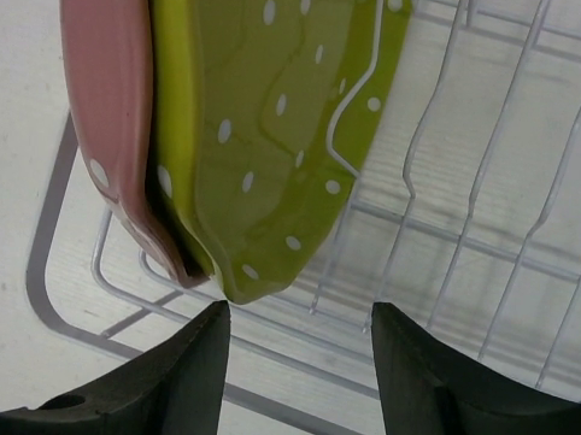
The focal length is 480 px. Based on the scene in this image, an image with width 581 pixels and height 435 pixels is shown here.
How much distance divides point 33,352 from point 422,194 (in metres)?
0.260

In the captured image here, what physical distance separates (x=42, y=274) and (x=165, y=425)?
0.850ft

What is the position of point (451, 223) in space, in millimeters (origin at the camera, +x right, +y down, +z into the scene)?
(87, 3, 255)

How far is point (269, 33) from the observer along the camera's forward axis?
0.467 feet

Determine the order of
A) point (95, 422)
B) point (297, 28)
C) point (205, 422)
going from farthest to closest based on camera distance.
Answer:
point (297, 28) → point (205, 422) → point (95, 422)

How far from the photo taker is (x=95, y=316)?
29.4 centimetres

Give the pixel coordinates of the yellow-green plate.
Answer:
[275,105]

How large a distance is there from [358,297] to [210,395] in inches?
6.31

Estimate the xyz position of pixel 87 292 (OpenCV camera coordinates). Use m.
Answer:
(-0.126, 0.047, 0.295)

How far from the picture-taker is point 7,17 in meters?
0.305

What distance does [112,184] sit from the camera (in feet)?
0.352

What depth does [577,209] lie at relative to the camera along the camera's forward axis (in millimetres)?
243

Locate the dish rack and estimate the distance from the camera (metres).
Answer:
(492, 129), 0.252 metres

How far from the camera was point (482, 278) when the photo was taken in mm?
252

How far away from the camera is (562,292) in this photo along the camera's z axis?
0.244 m

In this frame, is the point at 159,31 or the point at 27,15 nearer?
the point at 159,31

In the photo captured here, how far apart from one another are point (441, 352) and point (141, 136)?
7.6cm

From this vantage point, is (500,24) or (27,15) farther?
(27,15)

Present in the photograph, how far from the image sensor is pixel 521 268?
0.248 m
